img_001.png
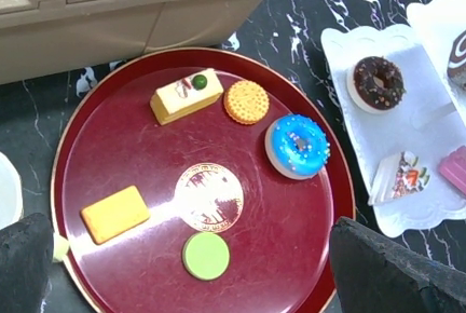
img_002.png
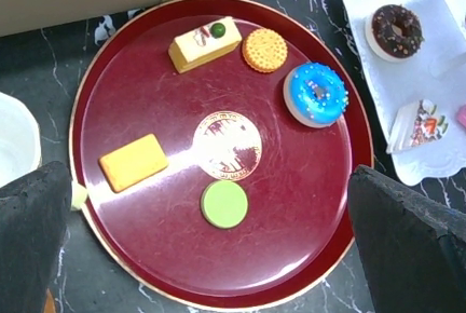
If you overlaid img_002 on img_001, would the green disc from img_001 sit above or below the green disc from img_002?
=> below
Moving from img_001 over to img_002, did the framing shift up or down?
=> down
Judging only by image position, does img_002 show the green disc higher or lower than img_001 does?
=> higher
